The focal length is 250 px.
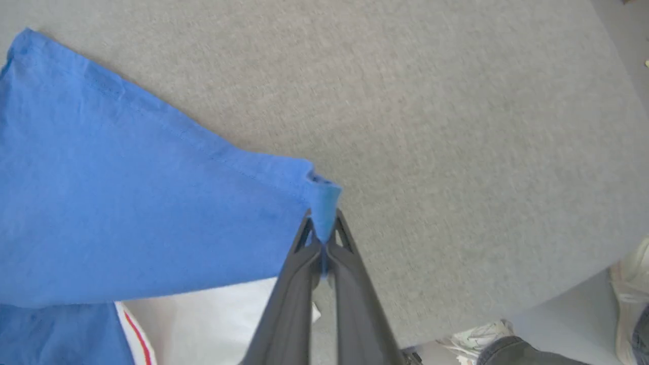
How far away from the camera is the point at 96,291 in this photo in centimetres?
16.5

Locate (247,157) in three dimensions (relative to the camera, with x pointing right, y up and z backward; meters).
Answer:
(-0.051, 0.016, -0.168)

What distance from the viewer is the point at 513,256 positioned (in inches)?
6.12

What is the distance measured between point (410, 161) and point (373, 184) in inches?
1.10

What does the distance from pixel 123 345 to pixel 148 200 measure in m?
0.097

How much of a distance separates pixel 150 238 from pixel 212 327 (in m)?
0.072

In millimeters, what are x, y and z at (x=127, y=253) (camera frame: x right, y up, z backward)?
(-132, -49, -167)

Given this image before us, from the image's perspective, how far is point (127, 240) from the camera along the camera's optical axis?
16.8 cm

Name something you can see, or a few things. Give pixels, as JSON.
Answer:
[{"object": "shoe", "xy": [482, 337]}]

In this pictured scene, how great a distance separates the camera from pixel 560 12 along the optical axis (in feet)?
0.531

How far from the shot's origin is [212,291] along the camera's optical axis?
16.4 centimetres

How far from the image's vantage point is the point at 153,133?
0.175 metres

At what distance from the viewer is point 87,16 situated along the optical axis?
8.19 inches

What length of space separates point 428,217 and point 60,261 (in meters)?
0.257

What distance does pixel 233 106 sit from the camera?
176 millimetres
